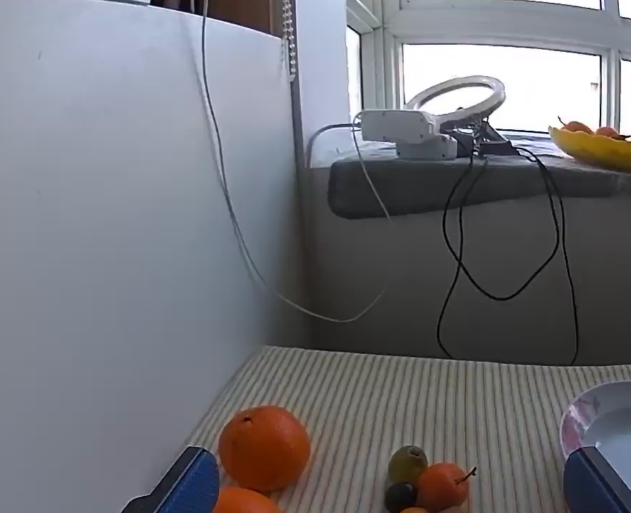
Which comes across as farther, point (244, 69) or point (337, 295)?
point (337, 295)

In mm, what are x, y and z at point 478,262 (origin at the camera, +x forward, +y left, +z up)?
(602, -235, -5)

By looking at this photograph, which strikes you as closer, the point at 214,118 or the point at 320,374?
the point at 214,118

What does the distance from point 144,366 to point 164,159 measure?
176 millimetres

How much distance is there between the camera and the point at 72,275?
10.50 inches

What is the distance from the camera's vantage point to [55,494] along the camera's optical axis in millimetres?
223

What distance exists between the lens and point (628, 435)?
28.4 cm

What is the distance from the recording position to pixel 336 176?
0.639 metres

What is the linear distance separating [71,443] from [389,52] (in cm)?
131.4

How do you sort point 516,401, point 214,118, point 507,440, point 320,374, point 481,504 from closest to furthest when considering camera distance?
1. point 481,504
2. point 507,440
3. point 516,401
4. point 214,118
5. point 320,374

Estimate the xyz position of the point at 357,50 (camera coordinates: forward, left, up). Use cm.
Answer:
(119.5, -9.9, 61.7)

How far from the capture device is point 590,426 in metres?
0.293

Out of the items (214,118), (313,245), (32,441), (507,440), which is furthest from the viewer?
(313,245)

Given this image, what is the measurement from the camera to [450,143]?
2.019 feet

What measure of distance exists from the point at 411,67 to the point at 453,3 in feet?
0.853

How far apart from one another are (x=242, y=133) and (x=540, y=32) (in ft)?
3.569

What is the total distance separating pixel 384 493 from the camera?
0.294 meters

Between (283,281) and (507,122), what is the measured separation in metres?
1.013

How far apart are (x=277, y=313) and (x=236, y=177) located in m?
0.201

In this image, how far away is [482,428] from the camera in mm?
341

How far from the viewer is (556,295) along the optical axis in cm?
57.8

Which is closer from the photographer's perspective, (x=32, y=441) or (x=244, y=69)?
(x=32, y=441)

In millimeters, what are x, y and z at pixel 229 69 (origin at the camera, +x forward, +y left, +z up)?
(457, 102, 212)
